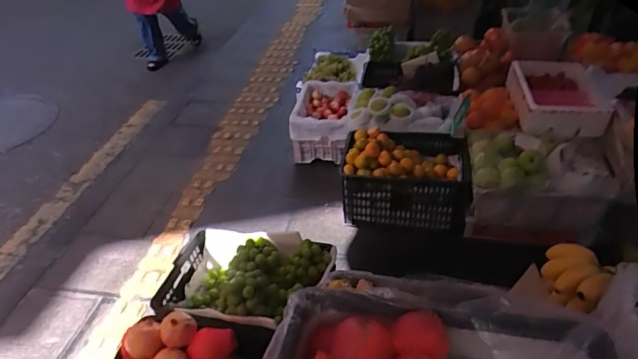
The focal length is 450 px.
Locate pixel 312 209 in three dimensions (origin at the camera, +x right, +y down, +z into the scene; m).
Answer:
(-0.026, 0.130, 1.935)

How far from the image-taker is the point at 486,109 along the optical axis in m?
1.841

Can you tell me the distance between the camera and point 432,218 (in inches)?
68.35

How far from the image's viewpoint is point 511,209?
64.02 inches

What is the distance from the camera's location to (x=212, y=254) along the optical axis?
1488 mm

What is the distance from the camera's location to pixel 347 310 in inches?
29.28

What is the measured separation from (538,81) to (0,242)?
2572 mm

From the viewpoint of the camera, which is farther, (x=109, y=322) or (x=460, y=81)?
(x=460, y=81)

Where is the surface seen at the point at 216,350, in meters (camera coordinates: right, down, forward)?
(-0.261, 0.435, 1.148)

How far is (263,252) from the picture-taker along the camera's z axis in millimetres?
1358

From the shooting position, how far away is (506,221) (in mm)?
1664

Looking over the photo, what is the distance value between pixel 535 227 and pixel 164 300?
128.2 cm

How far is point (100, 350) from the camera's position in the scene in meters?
1.516

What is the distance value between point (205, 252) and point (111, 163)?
1498mm

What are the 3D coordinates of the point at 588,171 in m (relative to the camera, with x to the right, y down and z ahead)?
(0.905, -0.028, 1.518)

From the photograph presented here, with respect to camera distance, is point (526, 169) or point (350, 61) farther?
point (350, 61)

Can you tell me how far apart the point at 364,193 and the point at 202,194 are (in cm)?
81.1

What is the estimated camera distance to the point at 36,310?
1669 mm

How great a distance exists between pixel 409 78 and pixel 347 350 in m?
1.887

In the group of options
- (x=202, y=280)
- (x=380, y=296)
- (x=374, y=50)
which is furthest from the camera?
(x=374, y=50)

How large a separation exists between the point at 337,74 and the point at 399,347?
2.249 metres

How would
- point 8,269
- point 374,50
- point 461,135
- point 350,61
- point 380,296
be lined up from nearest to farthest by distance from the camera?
1. point 380,296
2. point 461,135
3. point 8,269
4. point 374,50
5. point 350,61

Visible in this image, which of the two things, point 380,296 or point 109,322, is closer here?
point 380,296
